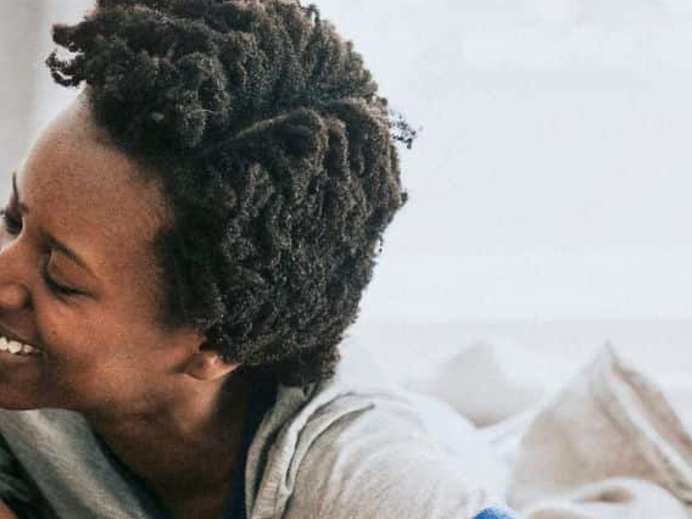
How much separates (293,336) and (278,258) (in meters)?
0.09

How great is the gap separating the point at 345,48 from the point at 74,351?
0.36m

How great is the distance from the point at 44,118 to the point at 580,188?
1053mm

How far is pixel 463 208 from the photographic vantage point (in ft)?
11.1

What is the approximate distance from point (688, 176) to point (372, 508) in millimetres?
2080

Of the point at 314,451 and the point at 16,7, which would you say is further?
the point at 16,7

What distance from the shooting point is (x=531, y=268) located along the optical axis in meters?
3.34

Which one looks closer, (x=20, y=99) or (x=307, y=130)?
(x=307, y=130)

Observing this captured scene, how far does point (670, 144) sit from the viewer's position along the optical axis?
132 inches

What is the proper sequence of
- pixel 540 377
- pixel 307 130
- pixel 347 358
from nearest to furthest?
pixel 307 130
pixel 347 358
pixel 540 377

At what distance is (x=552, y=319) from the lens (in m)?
3.20

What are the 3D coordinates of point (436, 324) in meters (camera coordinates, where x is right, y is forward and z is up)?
(0.17, 3.20, -0.12)

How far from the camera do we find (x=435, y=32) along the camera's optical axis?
11.2ft

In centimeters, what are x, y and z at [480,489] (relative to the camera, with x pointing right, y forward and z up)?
(11, 143, -19)

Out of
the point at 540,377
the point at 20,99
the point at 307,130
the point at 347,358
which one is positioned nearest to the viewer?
the point at 307,130

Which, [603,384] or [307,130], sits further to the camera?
[603,384]

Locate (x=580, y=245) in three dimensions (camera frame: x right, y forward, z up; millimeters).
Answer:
(463, 3360, 27)

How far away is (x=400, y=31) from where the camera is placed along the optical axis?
3.41 metres

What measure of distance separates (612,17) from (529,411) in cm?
128

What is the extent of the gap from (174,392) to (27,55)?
1758mm

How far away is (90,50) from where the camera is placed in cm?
153

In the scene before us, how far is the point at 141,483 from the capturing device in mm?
1610

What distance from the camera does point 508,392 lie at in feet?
8.17
